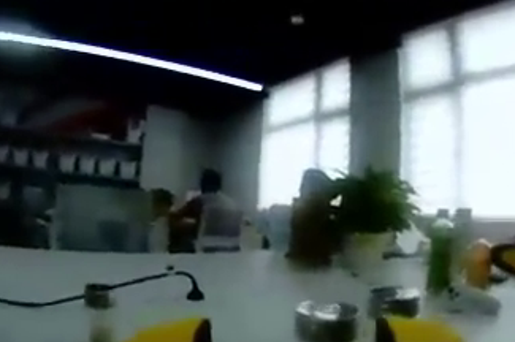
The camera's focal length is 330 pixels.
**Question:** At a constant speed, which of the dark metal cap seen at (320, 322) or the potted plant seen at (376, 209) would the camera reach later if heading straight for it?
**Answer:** The potted plant

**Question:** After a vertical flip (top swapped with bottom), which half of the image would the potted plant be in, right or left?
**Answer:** Right

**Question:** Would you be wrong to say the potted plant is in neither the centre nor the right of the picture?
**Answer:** Yes

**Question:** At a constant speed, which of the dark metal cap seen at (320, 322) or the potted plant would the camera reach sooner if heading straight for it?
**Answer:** The dark metal cap

